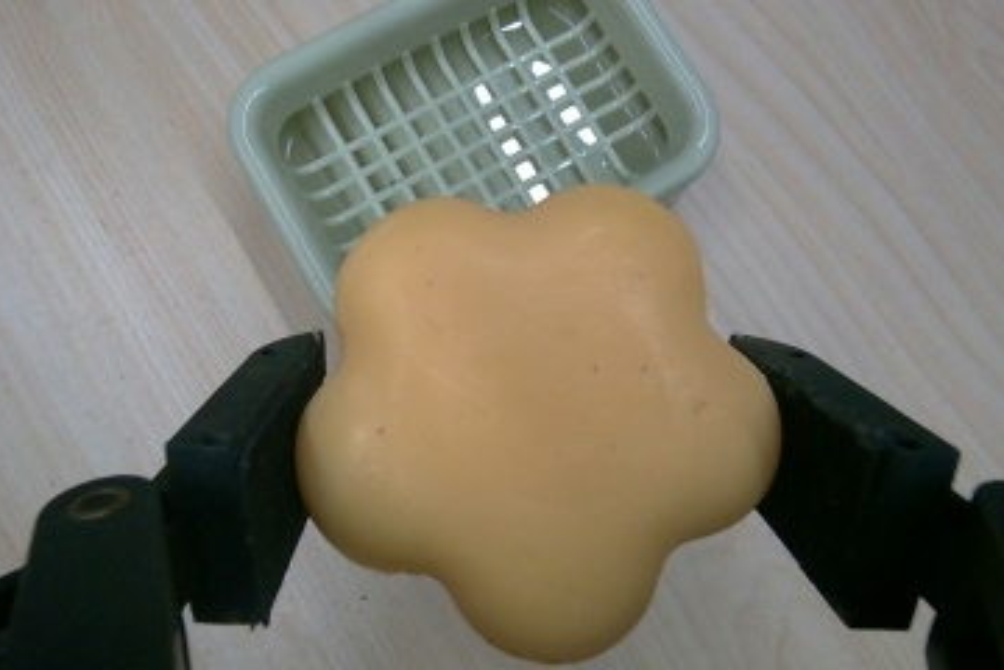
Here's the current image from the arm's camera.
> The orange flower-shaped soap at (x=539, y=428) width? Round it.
Looks like 6 cm.
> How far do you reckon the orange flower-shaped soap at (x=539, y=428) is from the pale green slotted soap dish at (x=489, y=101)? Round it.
Close to 14 cm.
